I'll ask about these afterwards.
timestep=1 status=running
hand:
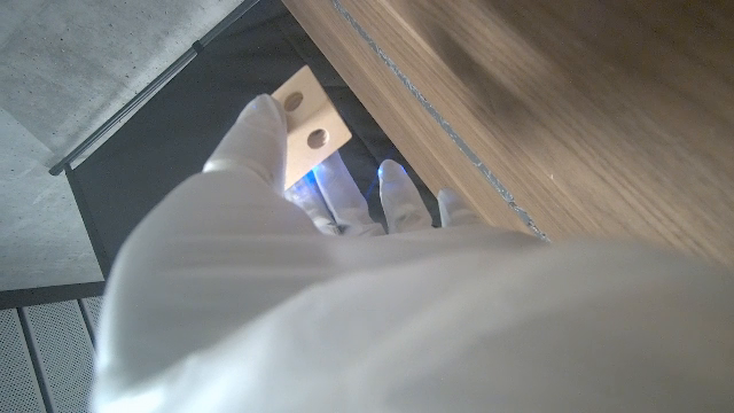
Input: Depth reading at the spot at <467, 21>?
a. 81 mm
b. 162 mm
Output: b.
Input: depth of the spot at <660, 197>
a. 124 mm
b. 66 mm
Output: a.
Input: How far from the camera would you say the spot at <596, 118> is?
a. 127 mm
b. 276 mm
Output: a.
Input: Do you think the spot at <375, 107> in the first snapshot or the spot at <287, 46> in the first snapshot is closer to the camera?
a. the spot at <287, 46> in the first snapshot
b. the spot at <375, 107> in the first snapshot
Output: b.
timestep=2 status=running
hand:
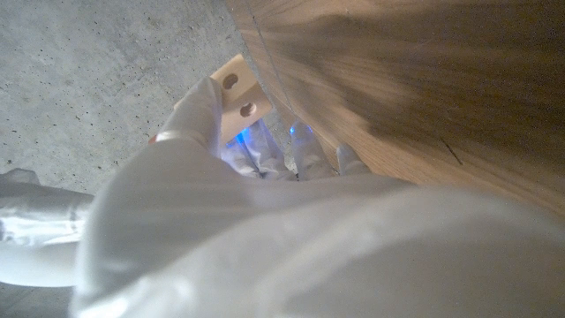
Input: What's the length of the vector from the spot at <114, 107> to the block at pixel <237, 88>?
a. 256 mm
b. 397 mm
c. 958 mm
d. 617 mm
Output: d.
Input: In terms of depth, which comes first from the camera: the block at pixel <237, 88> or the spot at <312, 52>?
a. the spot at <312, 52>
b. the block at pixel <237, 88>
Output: b.
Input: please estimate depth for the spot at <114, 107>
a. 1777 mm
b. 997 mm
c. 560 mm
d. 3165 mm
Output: c.
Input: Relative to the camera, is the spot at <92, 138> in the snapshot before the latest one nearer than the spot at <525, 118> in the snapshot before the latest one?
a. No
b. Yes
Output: a.
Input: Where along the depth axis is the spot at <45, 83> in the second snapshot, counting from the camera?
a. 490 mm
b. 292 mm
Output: a.
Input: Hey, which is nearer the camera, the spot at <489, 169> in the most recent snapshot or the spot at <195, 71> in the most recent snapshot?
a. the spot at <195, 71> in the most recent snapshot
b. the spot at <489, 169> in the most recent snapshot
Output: b.
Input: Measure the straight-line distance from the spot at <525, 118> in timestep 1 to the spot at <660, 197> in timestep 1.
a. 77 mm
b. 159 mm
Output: a.
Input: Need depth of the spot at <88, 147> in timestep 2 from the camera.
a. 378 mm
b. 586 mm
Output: b.
